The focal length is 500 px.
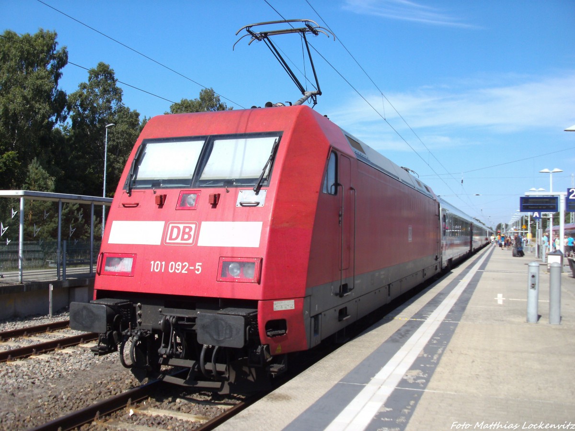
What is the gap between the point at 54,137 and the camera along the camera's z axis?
36.2 metres

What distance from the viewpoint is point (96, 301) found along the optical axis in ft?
17.5

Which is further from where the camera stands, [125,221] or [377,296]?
[377,296]

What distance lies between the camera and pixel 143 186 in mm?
6086

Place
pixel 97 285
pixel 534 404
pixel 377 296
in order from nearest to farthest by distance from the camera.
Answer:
pixel 534 404 < pixel 97 285 < pixel 377 296

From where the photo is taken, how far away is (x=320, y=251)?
5738mm

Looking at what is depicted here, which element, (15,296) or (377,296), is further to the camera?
(15,296)

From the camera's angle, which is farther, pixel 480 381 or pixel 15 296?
pixel 15 296

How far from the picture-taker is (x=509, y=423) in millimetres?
4121

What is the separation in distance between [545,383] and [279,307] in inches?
115

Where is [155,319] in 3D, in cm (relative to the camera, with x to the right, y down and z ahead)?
(-143, 112, 540)

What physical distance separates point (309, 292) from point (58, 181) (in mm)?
35535

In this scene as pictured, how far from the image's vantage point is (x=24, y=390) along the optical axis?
598cm

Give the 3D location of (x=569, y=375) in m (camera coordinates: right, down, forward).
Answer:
(3.13, 1.77, 5.55)

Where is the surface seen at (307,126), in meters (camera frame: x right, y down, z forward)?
(0.23, -1.04, 5.84)

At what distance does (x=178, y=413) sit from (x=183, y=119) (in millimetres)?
3532

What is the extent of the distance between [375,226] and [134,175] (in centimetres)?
405

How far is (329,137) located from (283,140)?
2.58 ft

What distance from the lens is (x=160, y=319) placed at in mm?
5336

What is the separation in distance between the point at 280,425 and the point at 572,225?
48.0m

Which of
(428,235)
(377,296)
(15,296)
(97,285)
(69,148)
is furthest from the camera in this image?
(69,148)

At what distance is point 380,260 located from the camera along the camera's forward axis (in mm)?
8719

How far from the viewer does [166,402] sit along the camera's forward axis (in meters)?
5.41
